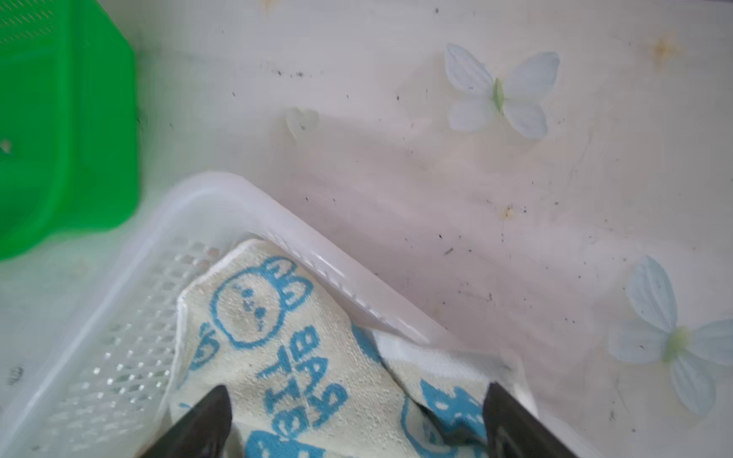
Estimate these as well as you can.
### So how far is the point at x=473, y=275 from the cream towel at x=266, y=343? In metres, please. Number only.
0.175

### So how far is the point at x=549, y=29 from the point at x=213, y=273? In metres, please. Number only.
0.356

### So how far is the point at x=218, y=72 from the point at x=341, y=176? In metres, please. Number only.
0.168

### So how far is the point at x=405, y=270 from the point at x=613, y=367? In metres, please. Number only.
0.178

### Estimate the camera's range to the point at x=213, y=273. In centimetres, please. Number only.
19.3

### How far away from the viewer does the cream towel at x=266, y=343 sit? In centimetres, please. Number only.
18.2

